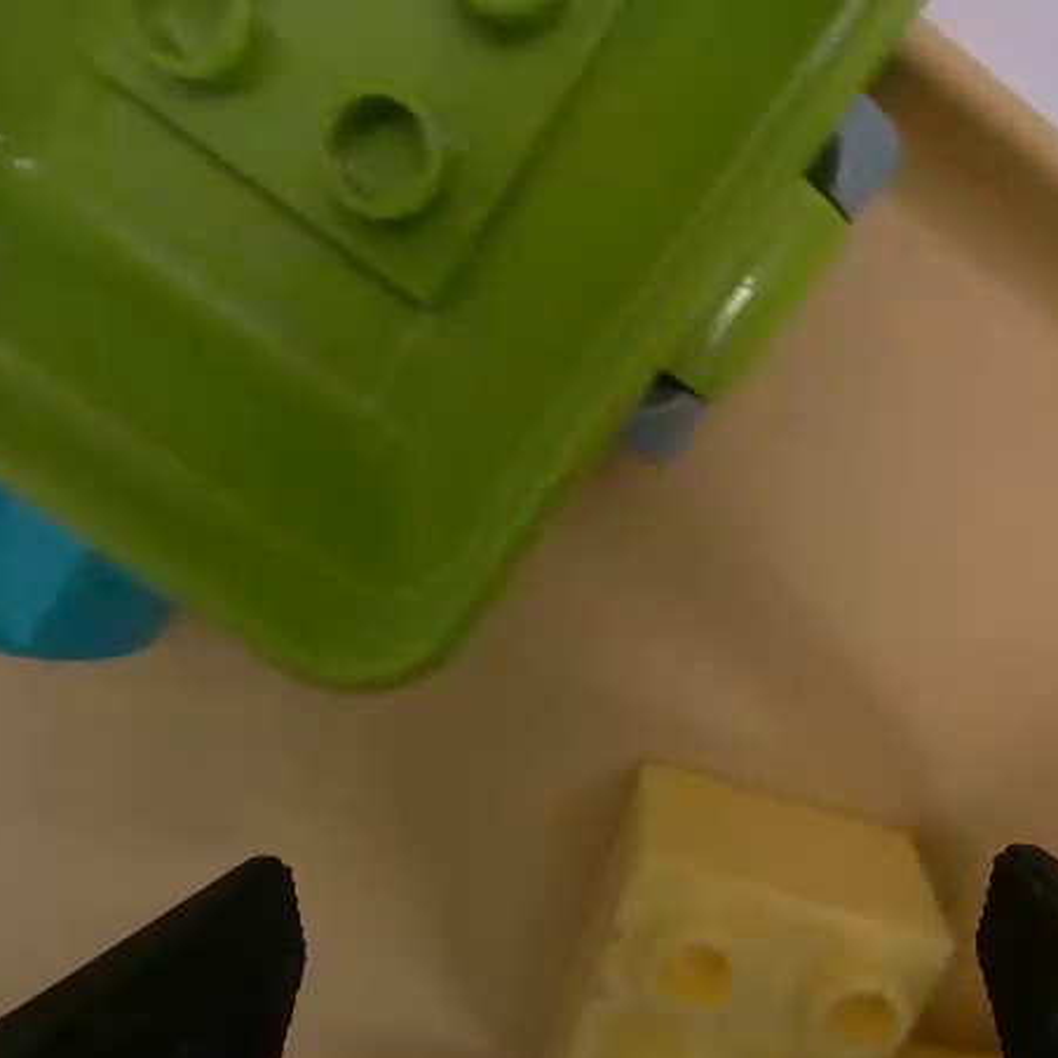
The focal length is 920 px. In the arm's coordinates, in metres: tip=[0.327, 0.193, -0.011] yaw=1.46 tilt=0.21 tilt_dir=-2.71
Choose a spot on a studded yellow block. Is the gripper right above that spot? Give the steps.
Studded yellow block: pixel (772, 904)
Where the gripper would land: (644, 904)
Offset right in the picture ≈ 0.014 m
Offset up in the picture ≈ 0.004 m
Picture right, in the arm's axes = (cos(yaw), sin(yaw)) = (cos(1.46), sin(1.46)) = (0.111, 0.994)
Picture up, in the arm's axes = (-sin(yaw), cos(yaw)) = (-0.994, 0.111)
Move = offset right × picture right + offset up × picture up = 0.014 × (0.111, 0.994) + 0.004 × (-0.994, 0.111) = (-0.002, 0.014) m
New position = tip + move = (0.327, 0.193) + (-0.002, 0.014) = (0.325, 0.207) m
Distance to move = √((-0.002)² + 0.014²) = 0.014 m
Lined up (within 0.02 m)? 0.014 < 0.02, so yes
